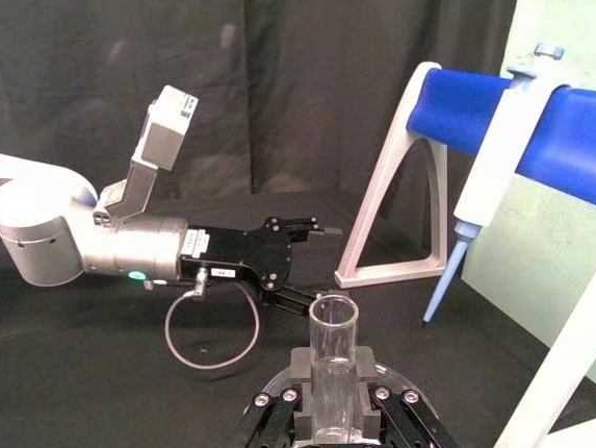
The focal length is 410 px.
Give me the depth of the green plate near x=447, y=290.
No green plate in view
At which pixel can you see a tube, and how far away, in cm?
x=333, y=357, 13.3 centimetres
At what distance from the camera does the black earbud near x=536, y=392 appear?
Not in view
